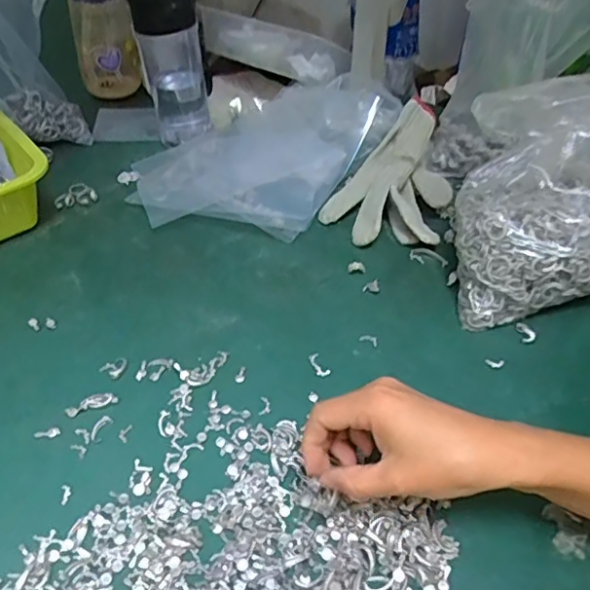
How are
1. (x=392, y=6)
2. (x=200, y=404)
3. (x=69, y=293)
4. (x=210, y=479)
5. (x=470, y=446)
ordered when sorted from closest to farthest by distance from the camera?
(x=470, y=446), (x=210, y=479), (x=200, y=404), (x=69, y=293), (x=392, y=6)

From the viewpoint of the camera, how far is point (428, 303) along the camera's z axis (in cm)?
51.7

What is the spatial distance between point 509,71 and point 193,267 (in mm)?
364

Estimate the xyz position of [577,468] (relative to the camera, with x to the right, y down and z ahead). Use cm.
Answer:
(15.5, 9.6, 31.3)

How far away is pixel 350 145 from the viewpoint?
2.082ft

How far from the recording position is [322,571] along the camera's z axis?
344 millimetres

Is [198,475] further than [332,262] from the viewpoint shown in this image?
No

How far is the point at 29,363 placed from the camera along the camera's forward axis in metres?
0.456

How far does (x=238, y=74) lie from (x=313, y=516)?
645 mm

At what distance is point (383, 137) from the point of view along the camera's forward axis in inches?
25.49

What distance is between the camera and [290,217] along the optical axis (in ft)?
1.872

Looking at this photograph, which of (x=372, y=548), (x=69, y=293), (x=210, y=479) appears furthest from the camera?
(x=69, y=293)

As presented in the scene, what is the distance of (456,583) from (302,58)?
2.083 feet

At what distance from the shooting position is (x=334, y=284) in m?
0.525

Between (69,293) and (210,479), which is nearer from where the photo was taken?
(210,479)

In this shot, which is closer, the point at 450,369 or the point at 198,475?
the point at 198,475

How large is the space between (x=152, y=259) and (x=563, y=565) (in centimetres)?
41.4

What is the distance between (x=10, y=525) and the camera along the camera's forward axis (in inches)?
14.34

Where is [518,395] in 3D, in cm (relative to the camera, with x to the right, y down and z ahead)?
(17.3, 7.8, 44.1)

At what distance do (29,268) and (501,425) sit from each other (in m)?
0.442

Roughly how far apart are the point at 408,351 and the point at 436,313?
0.051m

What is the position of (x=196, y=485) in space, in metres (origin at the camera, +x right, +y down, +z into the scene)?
(-0.067, 0.128, 0.385)

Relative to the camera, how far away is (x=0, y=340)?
0.474m
